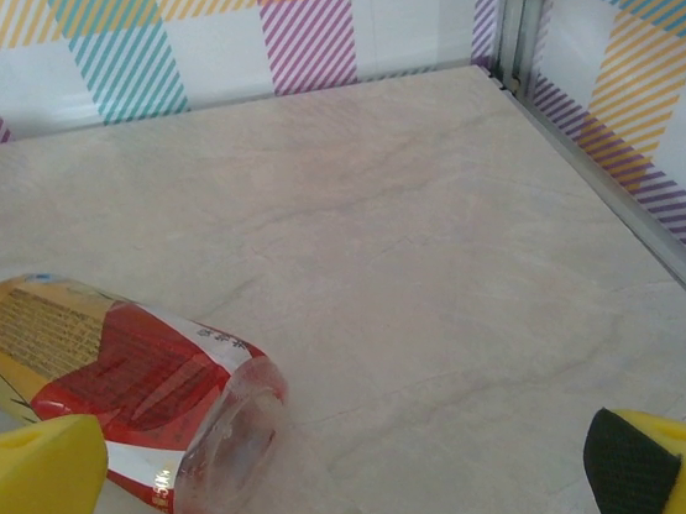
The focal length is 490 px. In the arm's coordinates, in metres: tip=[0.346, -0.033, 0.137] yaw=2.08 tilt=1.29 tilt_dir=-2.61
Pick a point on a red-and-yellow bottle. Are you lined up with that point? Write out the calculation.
Red-and-yellow bottle: pixel (110, 383)
Going straight down, the gripper lands: below the image
Error right in the image ≈ -0.093 m
Error up in the image ≈ 0.057 m
Image right, in the arm's axes = (cos(yaw), sin(yaw)) = (cos(2.08), sin(2.08)) = (-0.487, 0.873)
Image up, in the arm's axes = (-sin(yaw), cos(yaw)) = (-0.873, -0.487)
Move = error right × image right + error up × image up = -0.093 × (-0.487, 0.873) + 0.057 × (-0.873, -0.487) = (-0.004, -0.109) m
Goal = tip + move = (0.346, -0.033) + (-0.004, -0.109) = (0.342, -0.142) m
Distance to move = √((-0.004)² + (-0.109)²) = 0.109 m
Lined up (within 0.02 m)? 0.109 ≥ 0.02, so no
